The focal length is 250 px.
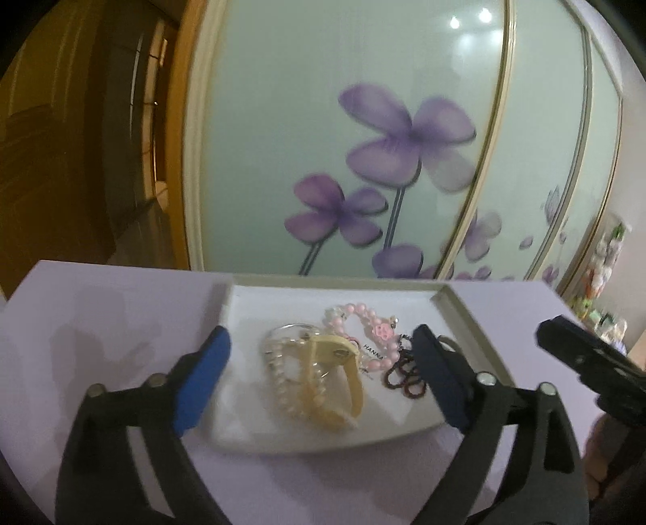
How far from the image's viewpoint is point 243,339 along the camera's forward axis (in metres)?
0.230

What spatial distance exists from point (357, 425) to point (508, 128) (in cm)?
93.6

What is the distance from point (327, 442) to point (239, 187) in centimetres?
56.2

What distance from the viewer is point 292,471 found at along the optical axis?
134 mm

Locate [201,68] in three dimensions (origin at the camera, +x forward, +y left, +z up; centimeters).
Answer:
(36.7, 26.5, 42.7)

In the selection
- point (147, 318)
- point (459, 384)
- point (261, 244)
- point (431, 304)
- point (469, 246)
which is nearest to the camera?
point (459, 384)

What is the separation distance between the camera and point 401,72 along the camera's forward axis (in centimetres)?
45.1

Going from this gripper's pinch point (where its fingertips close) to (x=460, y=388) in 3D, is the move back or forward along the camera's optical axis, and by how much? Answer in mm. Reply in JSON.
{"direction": "back", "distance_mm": 65}

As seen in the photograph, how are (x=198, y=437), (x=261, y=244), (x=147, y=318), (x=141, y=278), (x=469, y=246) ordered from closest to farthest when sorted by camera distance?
(x=198, y=437) < (x=147, y=318) < (x=141, y=278) < (x=261, y=244) < (x=469, y=246)

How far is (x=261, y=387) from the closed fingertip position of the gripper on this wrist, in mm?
108

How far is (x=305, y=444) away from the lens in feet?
0.506

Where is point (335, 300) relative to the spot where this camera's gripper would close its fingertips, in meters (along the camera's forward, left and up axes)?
(0.169, -0.017, -0.010)

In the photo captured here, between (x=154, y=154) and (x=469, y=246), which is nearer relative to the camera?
(x=469, y=246)

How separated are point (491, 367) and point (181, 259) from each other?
28.50 inches

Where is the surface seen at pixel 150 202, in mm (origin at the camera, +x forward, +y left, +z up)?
(2116, 1816, 645)

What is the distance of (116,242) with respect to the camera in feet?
4.753

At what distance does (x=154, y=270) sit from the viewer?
0.925 feet

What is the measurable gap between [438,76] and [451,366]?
70.0cm

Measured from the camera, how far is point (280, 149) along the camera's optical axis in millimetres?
533

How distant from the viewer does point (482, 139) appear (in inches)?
22.67

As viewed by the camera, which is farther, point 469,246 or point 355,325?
point 469,246

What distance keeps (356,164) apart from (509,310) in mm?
480

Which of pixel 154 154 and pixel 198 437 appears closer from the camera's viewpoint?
pixel 198 437

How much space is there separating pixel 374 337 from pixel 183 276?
9.73 inches

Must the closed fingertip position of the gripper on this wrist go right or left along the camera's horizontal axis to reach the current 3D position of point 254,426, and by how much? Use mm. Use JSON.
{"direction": "left", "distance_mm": 53}

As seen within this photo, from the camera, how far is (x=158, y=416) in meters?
0.051

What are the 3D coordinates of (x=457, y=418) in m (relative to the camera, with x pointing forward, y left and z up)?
(0.063, -0.046, -0.053)
